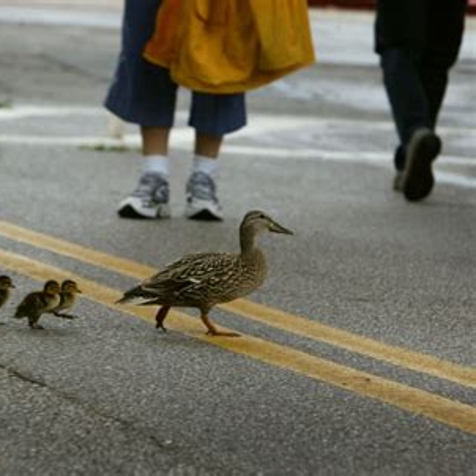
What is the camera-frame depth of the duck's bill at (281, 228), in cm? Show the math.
Opposite edges: (268, 229), (293, 232)
Real size parallel to the image plane ≈ 9.1 cm
Size in pixels = √((293 − 268)² + (232 − 229)²) = 25 px
Focal length ≈ 3710 px
Distance = focal length × real size ÷ size in pixels = 3710 × 9.1 ÷ 25 = 1350.4 cm
